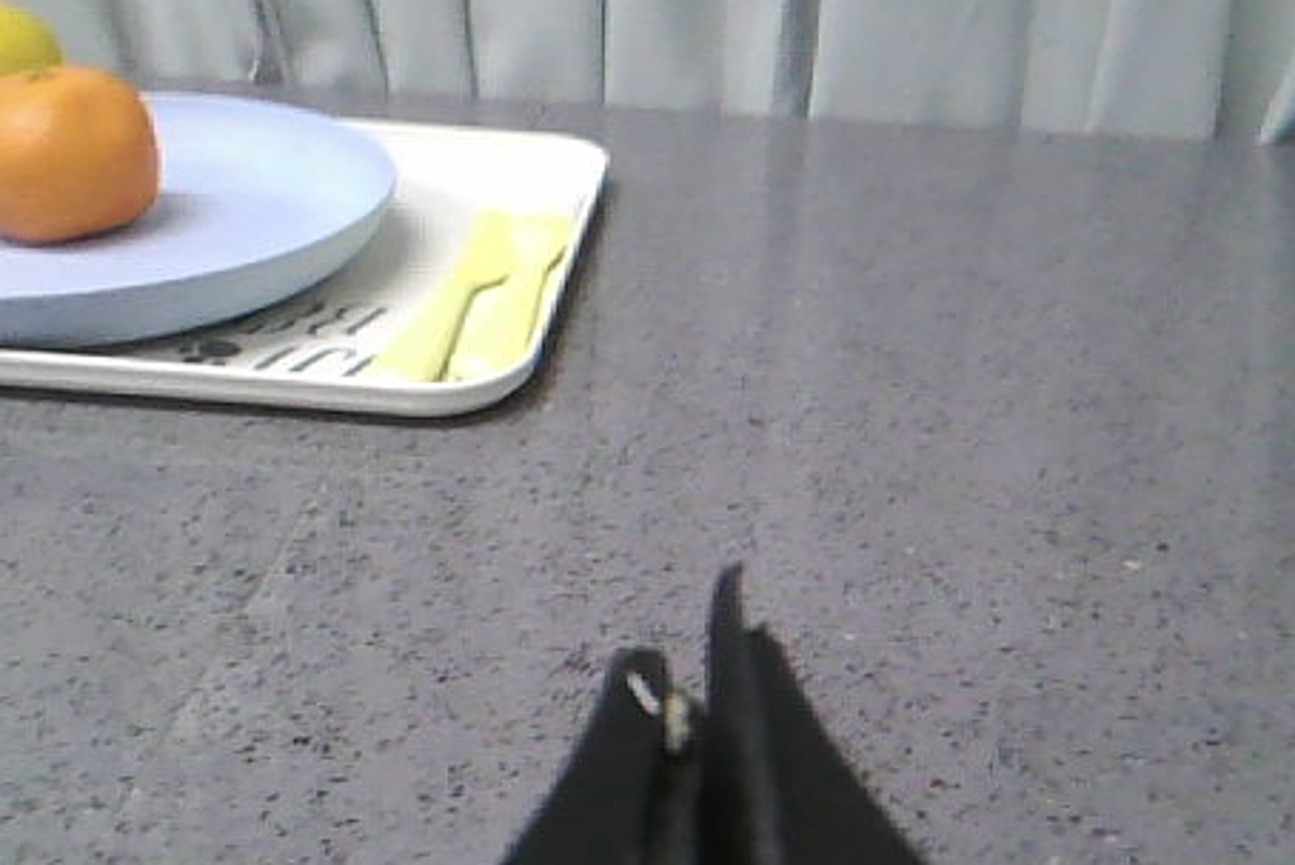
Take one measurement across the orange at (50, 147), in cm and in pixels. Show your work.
Actual size ≈ 6.1 cm
Edge pixels: (36, 72), (67, 237)
Apparent size = √((67 − 36)² + (237 − 72)²) = 168 px
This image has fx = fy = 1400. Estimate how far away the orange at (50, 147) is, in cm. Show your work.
Distance = focal length × actual size ÷ apparent size = 1400 × 6.1 ÷ 168 = 50.8 cm
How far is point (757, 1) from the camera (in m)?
0.748
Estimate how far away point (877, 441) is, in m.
0.440
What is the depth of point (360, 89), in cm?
77.9
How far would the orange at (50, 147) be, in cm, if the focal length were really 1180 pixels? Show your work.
Distance = focal length × actual size ÷ apparent size = 1180 × 6.1 ÷ 168 = 42.8 cm
